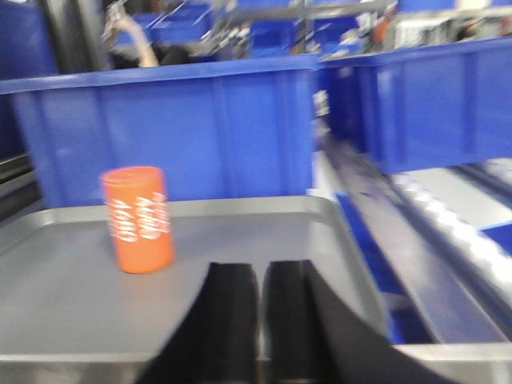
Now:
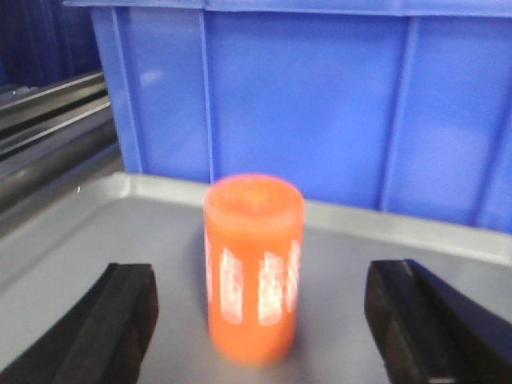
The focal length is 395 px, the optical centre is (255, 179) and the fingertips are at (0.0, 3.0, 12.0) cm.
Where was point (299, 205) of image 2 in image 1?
[155, 173]
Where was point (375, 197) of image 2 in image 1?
[227, 191]
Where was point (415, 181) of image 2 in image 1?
[246, 177]
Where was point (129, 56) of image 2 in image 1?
[45, 126]
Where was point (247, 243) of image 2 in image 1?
[126, 192]
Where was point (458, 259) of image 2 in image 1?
[277, 214]
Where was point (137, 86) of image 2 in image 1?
[55, 149]
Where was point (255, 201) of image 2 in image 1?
[129, 174]
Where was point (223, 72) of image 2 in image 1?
[115, 128]
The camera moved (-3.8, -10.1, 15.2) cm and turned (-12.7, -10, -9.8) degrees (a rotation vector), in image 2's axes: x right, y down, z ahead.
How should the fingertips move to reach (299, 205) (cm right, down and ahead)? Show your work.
Match in image 1: (155, 173)
Lens distortion: small
Without the rotation = (155, 173) rotated by (12.7, 10, 9.8) degrees = (234, 74)
Shift in y = 74 - 205 = -131 px
Pixels from centre = 74 - 179 = -105 px
Depth = (focal length × move down - pixels from centre × move ahead) / shift = (395 × (-10.1) - (-105) × 15.2) / (-131) = (-3989.5 - (-1596)) / (-131) = -2393.5 / (-131) = 18.3 cm
Right of the camera = (x - centre x) × depth / focal length = (299 - 255) × 18.3 / 395 = 2.0 cm
Down from the camera = (y - centre y) × depth / focal length = (205 - 179) × 18.3 / 395 = 1.2 cm
From the fingertips = (right, down, depth) - fingertips = (2.0, 1.2, 18.3) - (0.0, 3.0, 12.0) = (2.0, -1.8, 6.3) cm
Would closing now pinch that exact spot? no
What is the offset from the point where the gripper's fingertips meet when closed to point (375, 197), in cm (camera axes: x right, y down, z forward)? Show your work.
Match in image 1: (227, 191)
Lens distortion: small
Without the rotation = (227, 191) rotated by (12.7, 10, 9.8) degrees = (302, 104)
Shift in y = 104 - 197 = -93 px
Pixels from centre = 104 - 179 = -75 px
Depth = (focal length × move down - pixels from centre × move ahead) / shift = (395 × (-10.1) - (-75) × 15.2) / (-93) = (-3989.5 - (-1140)) / (-93) = -2849.5 / (-93) = 30.6 cm
Right of the camera = (x - centre x) × depth / focal length = (375 - 255) × 30.6 / 395 = 9.3 cm
Down from the camera = (y - centre y) × depth / focal length = (197 - 179) × 30.6 / 395 = 1.4 cm
From the fingertips = (right, down, depth) - fingertips = (9.3, 1.4, 30.6) - (0.0, 3.0, 12.0) = (9.3, -1.6, 18.6) cm
Would closing now pinch that exact spot? no
